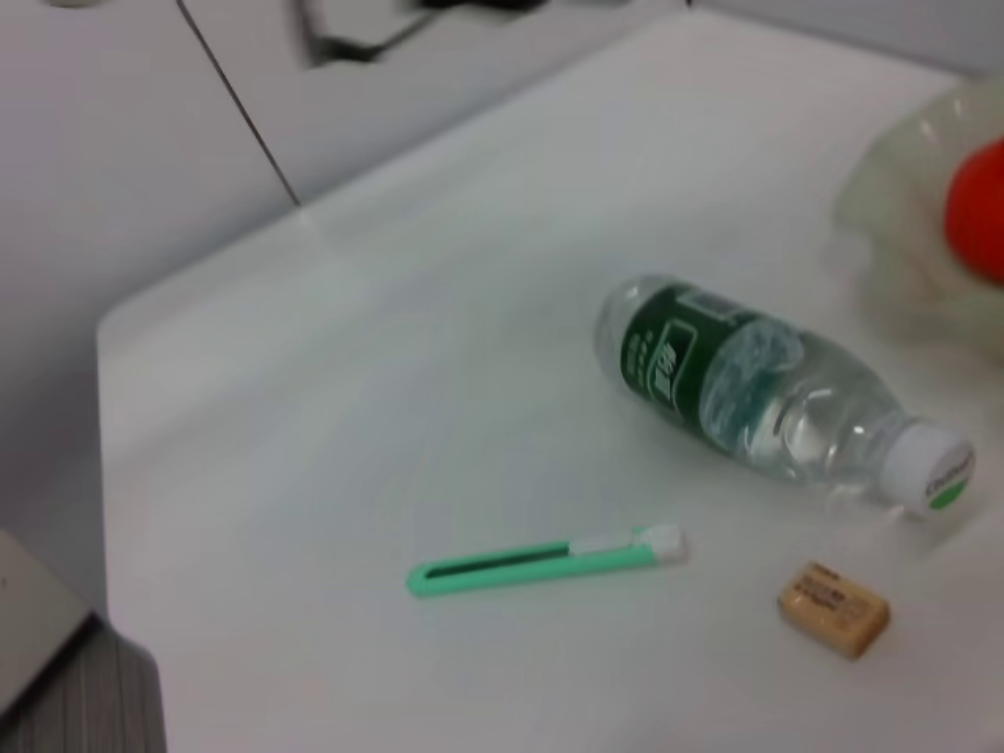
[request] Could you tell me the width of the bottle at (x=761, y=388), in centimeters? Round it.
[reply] Around 6 cm across.
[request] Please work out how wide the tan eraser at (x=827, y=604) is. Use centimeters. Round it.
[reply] The tan eraser at (x=827, y=604): about 2 cm.
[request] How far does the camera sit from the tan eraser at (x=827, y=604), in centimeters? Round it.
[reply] It's roughly 34 cm from the lens.
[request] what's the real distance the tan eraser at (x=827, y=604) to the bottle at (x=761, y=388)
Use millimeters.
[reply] It comes to 88 mm.
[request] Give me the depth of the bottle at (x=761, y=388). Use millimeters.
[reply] I'd say 380 mm.
